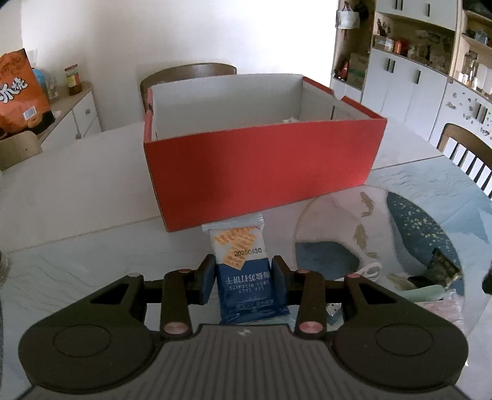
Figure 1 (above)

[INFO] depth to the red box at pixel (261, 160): 21.3 cm
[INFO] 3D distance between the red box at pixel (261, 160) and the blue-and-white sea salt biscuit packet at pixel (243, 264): 10.6 cm
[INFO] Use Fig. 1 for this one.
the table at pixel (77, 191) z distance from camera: 28.7 cm
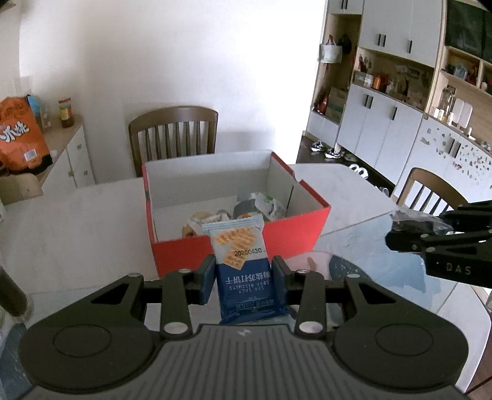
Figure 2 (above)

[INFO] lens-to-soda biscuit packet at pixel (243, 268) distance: 14.5 cm
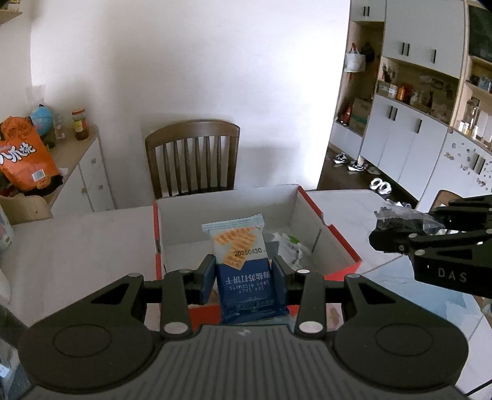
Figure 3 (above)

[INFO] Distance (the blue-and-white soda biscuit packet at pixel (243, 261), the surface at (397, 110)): 251.8 cm
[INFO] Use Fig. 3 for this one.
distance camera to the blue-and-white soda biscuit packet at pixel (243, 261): 14.8 cm
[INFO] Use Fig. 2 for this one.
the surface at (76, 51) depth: 65.4 cm
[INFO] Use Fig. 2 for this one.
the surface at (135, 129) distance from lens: 90.8 cm
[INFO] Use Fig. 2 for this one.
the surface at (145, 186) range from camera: 35.0 cm
